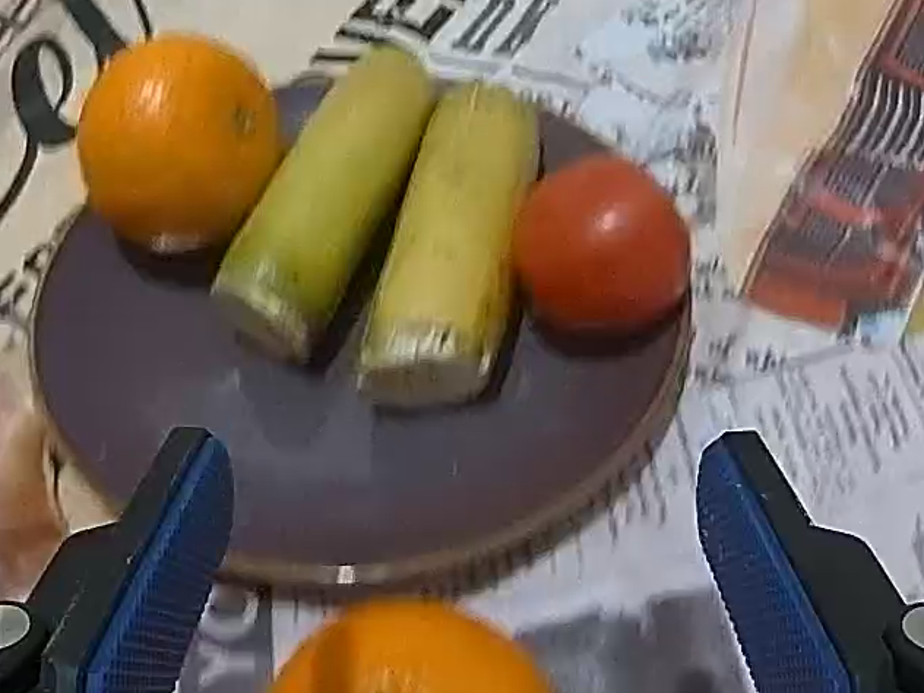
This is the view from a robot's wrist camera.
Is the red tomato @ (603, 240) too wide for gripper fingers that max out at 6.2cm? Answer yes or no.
no
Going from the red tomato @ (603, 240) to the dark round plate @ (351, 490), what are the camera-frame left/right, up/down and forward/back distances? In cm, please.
6.4 left; 6.4 down; 0.4 back
